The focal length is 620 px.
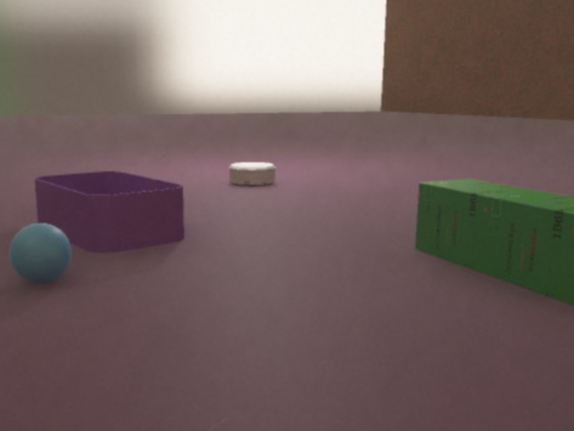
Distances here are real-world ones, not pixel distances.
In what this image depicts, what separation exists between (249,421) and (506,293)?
0.300 meters

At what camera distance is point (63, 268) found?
0.525 metres

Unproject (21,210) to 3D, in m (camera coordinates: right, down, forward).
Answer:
(-0.383, -0.007, 0.862)

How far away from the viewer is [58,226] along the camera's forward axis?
69.8 centimetres

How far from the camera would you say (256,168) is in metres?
1.107

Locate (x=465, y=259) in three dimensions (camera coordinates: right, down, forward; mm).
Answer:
(168, 42, 608)

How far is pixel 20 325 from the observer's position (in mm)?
428

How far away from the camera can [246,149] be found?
1849 mm

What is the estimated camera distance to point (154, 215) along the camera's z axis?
664 mm

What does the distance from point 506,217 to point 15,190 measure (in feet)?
2.720

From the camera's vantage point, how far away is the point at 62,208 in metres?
0.682

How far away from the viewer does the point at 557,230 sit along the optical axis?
1.682 feet

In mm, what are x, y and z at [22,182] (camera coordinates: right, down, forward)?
(-503, -63, 1140)

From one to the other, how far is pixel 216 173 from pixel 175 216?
62.9cm

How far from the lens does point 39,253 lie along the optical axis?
0.503 meters
